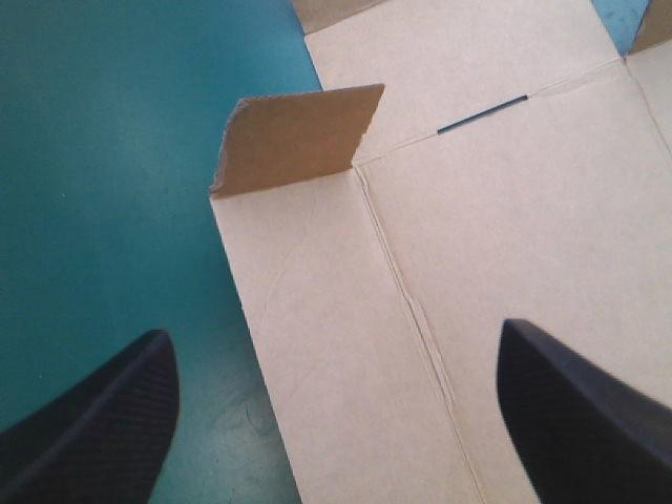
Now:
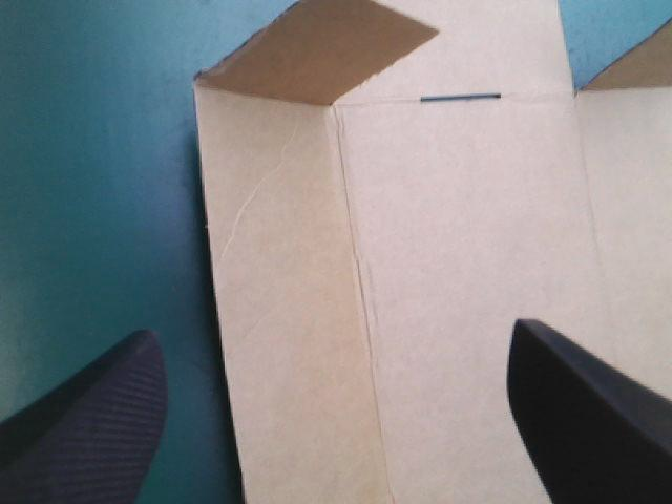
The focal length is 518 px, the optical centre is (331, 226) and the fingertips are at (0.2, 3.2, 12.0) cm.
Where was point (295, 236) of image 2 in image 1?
[333, 295]
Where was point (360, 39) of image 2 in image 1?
[311, 120]
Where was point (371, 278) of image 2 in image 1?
[426, 317]
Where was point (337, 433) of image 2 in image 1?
[410, 474]
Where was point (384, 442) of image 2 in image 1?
[473, 479]
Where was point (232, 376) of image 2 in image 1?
[285, 430]
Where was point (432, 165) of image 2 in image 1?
[466, 190]
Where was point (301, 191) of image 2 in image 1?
[333, 253]
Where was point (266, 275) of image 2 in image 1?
[306, 335]
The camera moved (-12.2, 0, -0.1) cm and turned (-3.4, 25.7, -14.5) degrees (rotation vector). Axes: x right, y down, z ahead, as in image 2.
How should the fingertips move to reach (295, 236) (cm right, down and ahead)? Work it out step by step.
In image 1: (333, 295)
Lens distortion: small
Without the rotation = (333, 295) rotated by (3.4, -25.7, 14.5) degrees = (71, 236)
Disparity in x = 71 - 295 = -224 px
Pixels from centre = 71 - 331 = -260 px
Depth = (focal length * move right - pixels from centre * move ahead) / disparity = (518 * (-12.2) - (-260) * (-0.1)) / (-224) = (-6319.6 - 26) / (-224) = -6345.6 / (-224) = 28.3 cm
Right of the camera = (x - centre x) * depth / focal length = (295 - 331) * 28.3 / 518 = -2.0 cm
Down from the camera = (y - centre y) * depth / focal length = (236 - 226) * 28.3 / 518 = 0.5 cm
From the fingertips = (right, down, depth) - fingertips = (-2.0, 0.5, 28.3) - (0.2, 3.2, 12.0) = (-2.2, -2.7, 16.3) cm
Between the fingers? no
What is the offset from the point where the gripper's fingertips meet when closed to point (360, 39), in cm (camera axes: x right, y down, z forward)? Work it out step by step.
In image 1: (311, 120)
Lens distortion: small
Without the rotation = (311, 120) rotated by (3.4, -25.7, 14.5) degrees = (95, 39)
Disparity in x = 95 - 360 = -265 px
Pixels from centre = 95 - 331 = -236 px
Depth = (focal length * move right - pixels from centre * move ahead) / disparity = (518 * (-12.2) - (-236) * (-0.1)) / (-265) = (-6319.6 - 23.6) / (-265) = -6343.2 / (-265) = 23.9 cm
Right of the camera = (x - centre x) * depth / focal length = (360 - 331) * 23.9 / 518 = 1.3 cm
Down from the camera = (y - centre y) * depth / focal length = (39 - 226) * 23.9 / 518 = -8.6 cm
From the fingertips = (right, down, depth) - fingertips = (1.3, -8.6, 23.9) - (0.2, 3.2, 12.0) = (1.1, -11.8, 11.9) cm
Between the fingers? no
